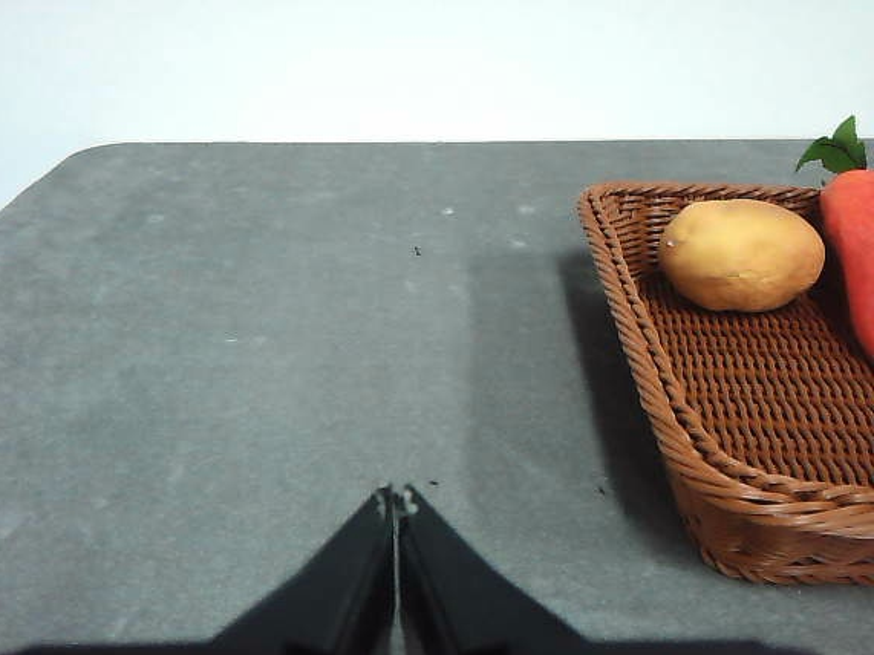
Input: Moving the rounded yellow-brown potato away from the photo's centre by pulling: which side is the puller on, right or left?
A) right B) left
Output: A)
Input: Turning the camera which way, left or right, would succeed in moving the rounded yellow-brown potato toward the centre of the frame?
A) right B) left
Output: A)
